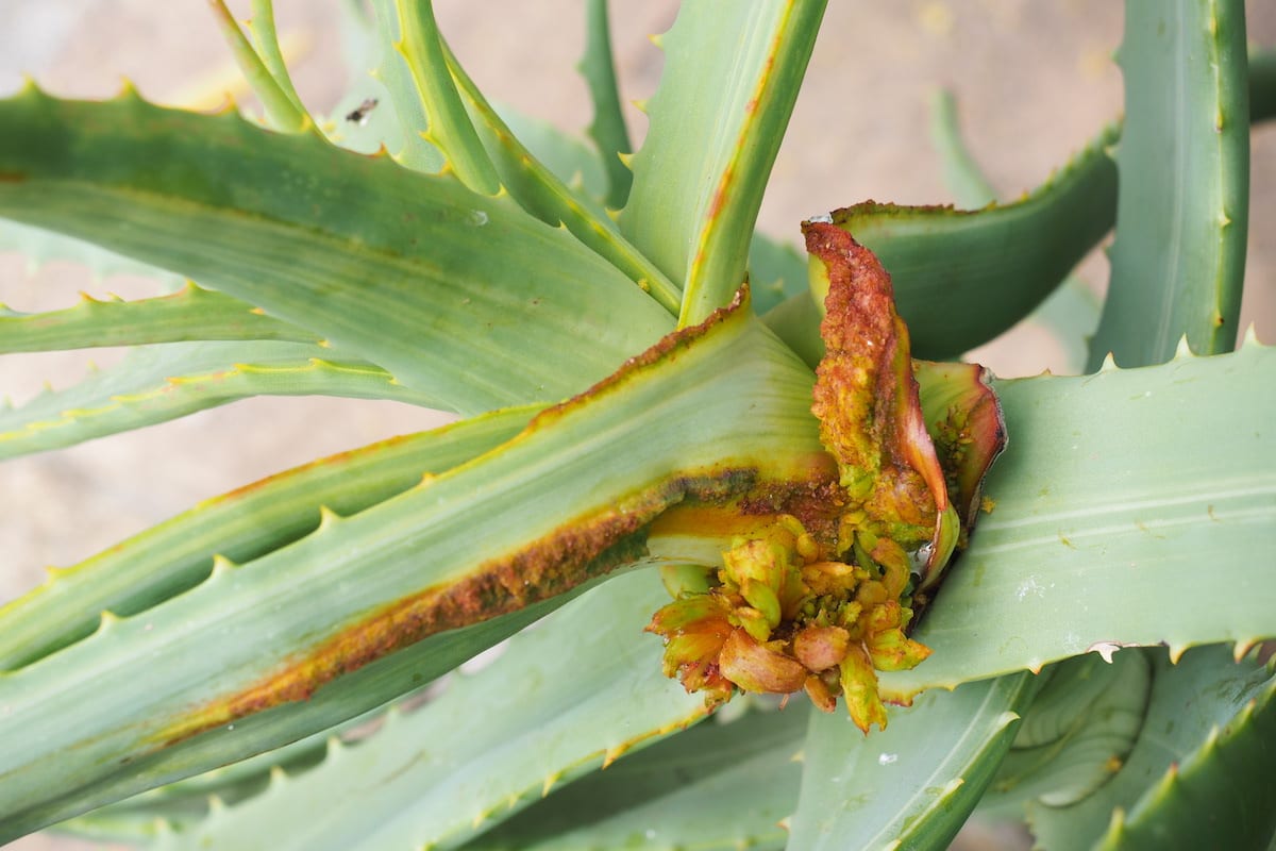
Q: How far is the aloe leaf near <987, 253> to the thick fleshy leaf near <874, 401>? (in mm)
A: 125
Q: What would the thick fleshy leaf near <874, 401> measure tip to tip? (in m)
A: 0.109
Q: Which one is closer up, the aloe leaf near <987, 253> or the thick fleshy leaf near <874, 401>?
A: thick fleshy leaf
